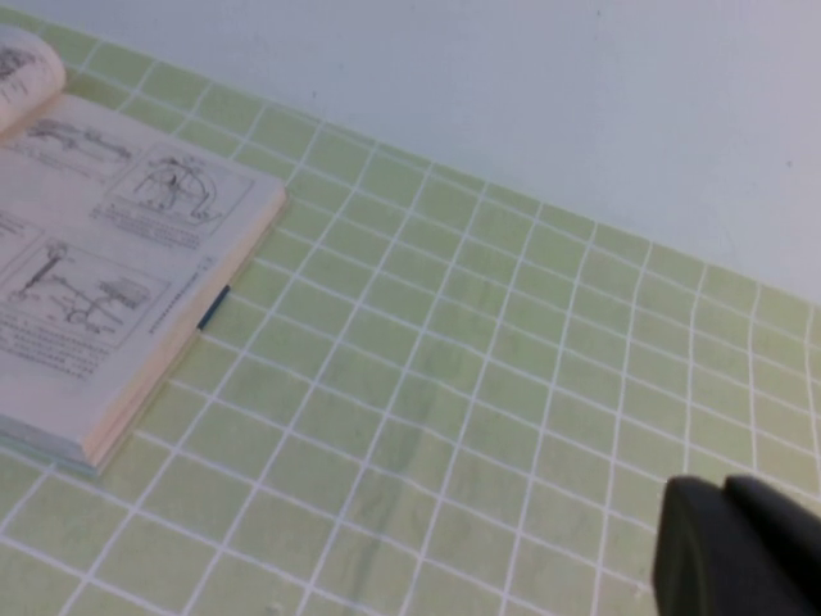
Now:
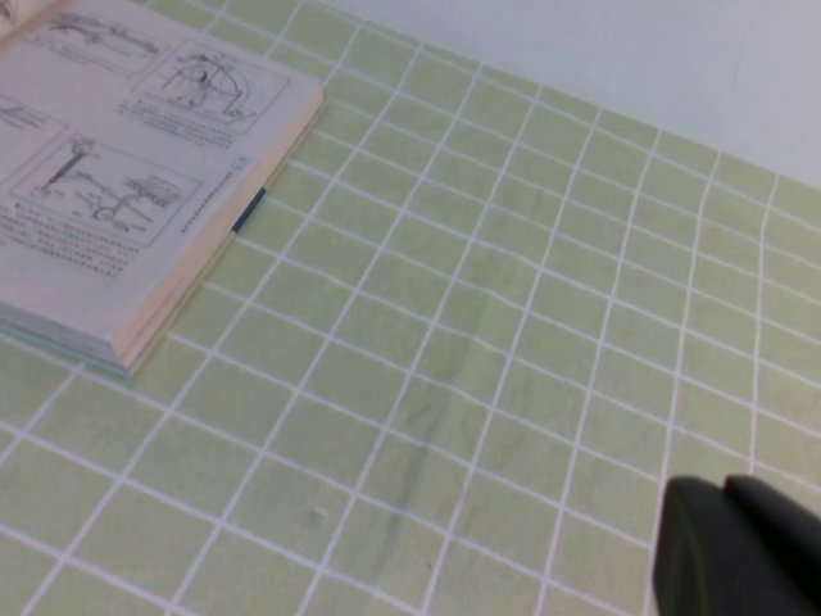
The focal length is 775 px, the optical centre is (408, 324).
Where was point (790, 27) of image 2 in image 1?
[713, 135]
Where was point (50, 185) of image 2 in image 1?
[27, 289]
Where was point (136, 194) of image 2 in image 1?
[108, 296]
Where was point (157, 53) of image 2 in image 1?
[129, 157]
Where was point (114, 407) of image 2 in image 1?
[82, 506]
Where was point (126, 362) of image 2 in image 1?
[94, 461]
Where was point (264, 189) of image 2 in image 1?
[229, 286]
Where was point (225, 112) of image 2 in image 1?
[192, 214]
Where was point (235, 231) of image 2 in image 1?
[200, 329]
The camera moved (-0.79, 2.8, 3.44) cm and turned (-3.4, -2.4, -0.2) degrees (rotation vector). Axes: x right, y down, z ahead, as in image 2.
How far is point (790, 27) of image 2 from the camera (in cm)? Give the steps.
In image 1: (713, 135)
Lens distortion: small
Without the rotation = (713, 135) rotated by (3.4, 2.4, 0.2) degrees = (757, 83)
Shift in y = 83 - 27 = 56 px
Pixels from centre = 83 - 324 = -241 px
Depth = (focal length × move down - pixels from centre × move ahead) / shift = (775 × 2.8 - (-241) × 3.44) / 56 = (2170 - (-829.04)) / 56 = 2999.04 / 56 = 53.6 cm
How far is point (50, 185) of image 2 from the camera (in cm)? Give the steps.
In image 1: (27, 289)
Lens distortion: small
Without the rotation = (27, 289) rotated by (3.4, 2.4, 0.2) degrees = (65, 243)
Shift in y = 243 - 185 = 58 px
Pixels from centre = 243 - 324 = -81 px
Depth = (focal length × move down - pixels from centre × move ahead) / shift = (775 × 2.8 - (-81) × 3.44) / 58 = (2170 - (-278.64)) / 58 = 2448.64 / 58 = 42.2 cm
